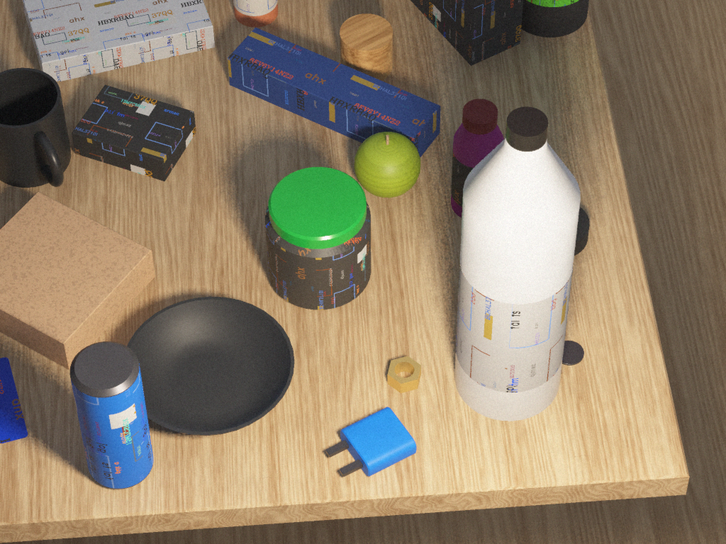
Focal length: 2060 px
nearer item, the cylinder at (x=367, y=44) vs the can at (x=112, y=414): the can
Distance (the cylinder at (x=367, y=44), point (x=169, y=338)): 0.36m
the bowl at (x=212, y=365) depth: 1.73m
